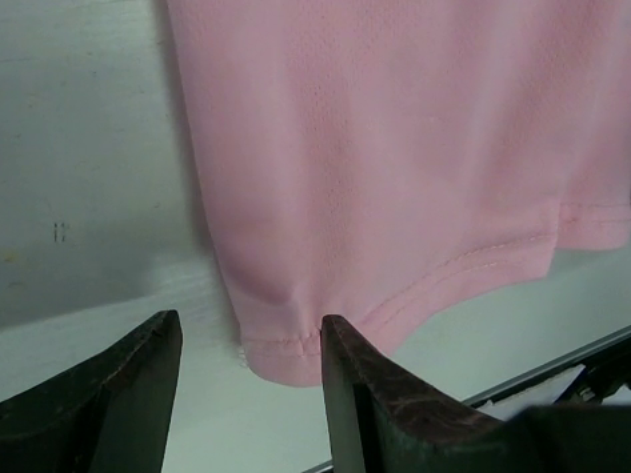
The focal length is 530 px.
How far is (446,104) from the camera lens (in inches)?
6.20

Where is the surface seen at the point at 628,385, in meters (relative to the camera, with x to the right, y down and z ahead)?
(0.268, 0.129, 0.465)

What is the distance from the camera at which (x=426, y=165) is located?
16.7 centimetres

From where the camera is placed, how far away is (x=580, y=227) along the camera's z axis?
0.220m

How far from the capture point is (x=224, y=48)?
0.114 meters

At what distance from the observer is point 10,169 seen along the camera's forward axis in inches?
4.43

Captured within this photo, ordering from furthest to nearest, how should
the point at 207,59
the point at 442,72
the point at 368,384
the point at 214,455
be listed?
the point at 214,455, the point at 442,72, the point at 207,59, the point at 368,384

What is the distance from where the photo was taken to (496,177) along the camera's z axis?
0.612ft

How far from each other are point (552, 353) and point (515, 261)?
190 mm

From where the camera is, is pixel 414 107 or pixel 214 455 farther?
pixel 214 455

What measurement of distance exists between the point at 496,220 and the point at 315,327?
79 mm

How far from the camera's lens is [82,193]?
0.125 m

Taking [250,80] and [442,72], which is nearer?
[250,80]

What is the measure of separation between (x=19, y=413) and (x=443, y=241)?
0.151 m

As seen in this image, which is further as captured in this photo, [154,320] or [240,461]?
[240,461]

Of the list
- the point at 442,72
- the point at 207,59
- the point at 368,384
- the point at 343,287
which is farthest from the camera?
the point at 343,287

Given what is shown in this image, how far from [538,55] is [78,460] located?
163mm

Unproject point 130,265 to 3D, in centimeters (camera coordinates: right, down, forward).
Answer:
(-5.3, 0.8, 14.5)

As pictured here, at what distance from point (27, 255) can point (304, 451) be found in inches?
7.80

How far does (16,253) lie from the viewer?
125 mm

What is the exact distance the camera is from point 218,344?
0.610 feet

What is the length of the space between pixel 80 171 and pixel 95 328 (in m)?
0.055

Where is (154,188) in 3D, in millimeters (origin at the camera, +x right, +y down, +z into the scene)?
(-42, -13, 134)
